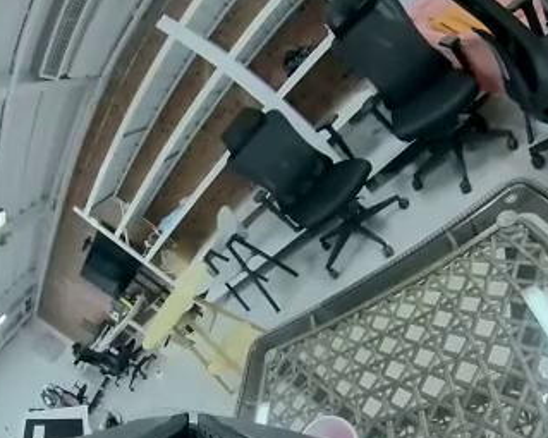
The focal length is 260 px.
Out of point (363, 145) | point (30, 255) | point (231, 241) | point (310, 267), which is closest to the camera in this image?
point (231, 241)

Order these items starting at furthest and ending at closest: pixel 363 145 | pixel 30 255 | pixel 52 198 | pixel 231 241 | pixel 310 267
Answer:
pixel 30 255 > pixel 52 198 > pixel 363 145 > pixel 310 267 > pixel 231 241

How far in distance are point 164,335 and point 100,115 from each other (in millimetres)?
2630

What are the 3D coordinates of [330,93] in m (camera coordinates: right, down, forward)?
(0.521, -1.099, 2.374)

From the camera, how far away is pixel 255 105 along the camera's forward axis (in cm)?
244.4

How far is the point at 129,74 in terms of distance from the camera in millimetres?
2333

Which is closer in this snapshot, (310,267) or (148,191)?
(310,267)

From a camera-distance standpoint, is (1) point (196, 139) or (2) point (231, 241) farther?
(1) point (196, 139)

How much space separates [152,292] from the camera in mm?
3299

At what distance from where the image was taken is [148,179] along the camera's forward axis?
217.7 cm

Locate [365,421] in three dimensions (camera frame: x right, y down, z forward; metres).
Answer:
(0.137, 0.249, 0.280)

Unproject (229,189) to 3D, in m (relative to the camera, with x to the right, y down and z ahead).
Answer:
(-0.453, -0.312, 2.761)

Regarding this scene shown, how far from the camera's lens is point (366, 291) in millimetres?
463

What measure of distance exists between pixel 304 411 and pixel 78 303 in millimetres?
5284

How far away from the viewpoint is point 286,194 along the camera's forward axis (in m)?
1.855

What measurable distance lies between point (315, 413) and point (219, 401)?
182.5 cm

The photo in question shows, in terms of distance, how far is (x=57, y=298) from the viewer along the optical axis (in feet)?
12.599

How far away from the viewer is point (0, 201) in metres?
2.015

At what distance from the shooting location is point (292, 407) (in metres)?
0.368

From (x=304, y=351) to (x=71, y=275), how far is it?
4765mm

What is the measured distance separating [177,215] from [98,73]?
1.676 meters

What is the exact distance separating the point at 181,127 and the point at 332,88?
1.338 meters

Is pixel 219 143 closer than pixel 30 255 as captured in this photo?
Yes
